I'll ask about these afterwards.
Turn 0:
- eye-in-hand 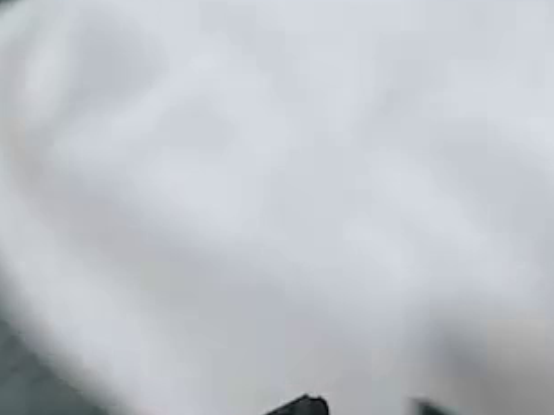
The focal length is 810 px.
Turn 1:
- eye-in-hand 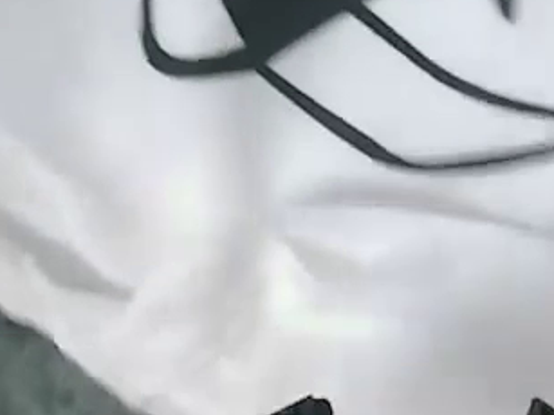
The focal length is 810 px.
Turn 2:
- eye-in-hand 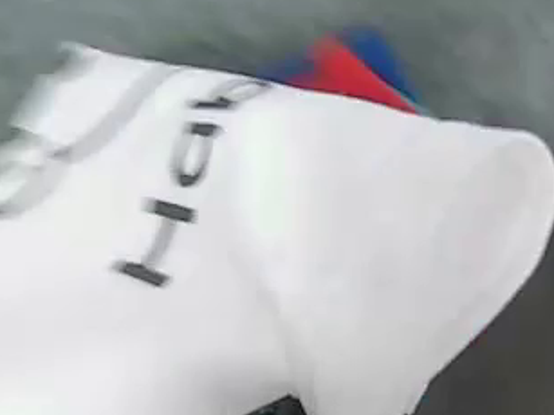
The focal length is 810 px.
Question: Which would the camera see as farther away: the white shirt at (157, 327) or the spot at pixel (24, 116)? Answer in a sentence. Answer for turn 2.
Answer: The spot at pixel (24, 116) is deeper.

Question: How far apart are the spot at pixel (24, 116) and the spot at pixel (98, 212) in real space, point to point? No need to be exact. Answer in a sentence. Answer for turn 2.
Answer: I'd say 5 inches.

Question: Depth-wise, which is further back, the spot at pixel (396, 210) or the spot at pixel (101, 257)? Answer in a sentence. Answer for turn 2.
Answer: I'd go with the spot at pixel (101, 257).

